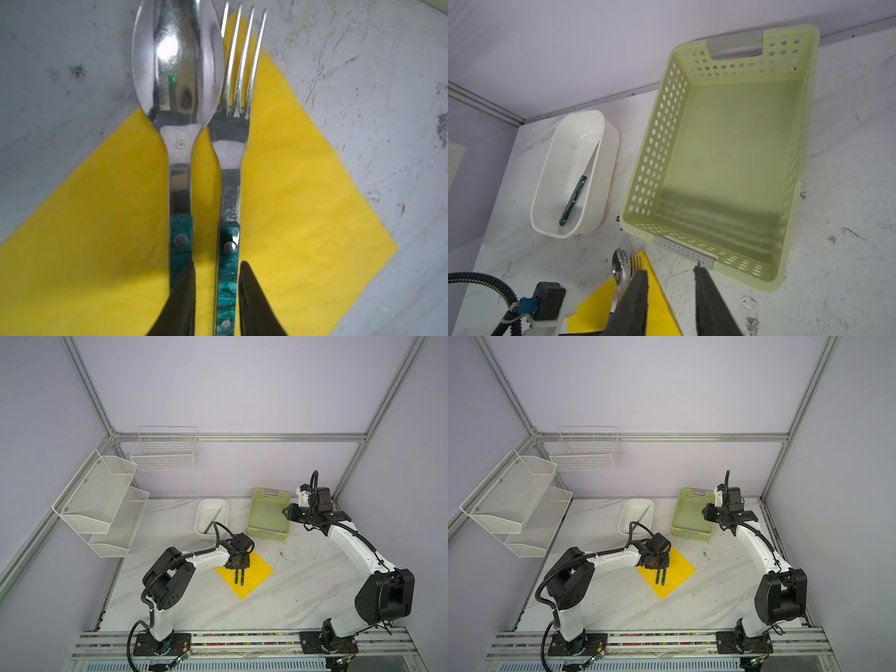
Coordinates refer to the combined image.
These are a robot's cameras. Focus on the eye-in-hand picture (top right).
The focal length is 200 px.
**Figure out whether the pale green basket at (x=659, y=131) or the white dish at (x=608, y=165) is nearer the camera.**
Of the white dish at (x=608, y=165) and the pale green basket at (x=659, y=131), the one in front from the camera's view is the pale green basket.

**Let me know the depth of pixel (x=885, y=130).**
The camera sees pixel (x=885, y=130) at a depth of 9.8 inches.

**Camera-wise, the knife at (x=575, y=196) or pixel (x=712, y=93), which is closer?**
When the knife at (x=575, y=196) and pixel (x=712, y=93) are compared by distance to the camera, the closer is pixel (x=712, y=93).

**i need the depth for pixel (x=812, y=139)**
Pixel (x=812, y=139) lies at roughly 11.1 inches from the camera.

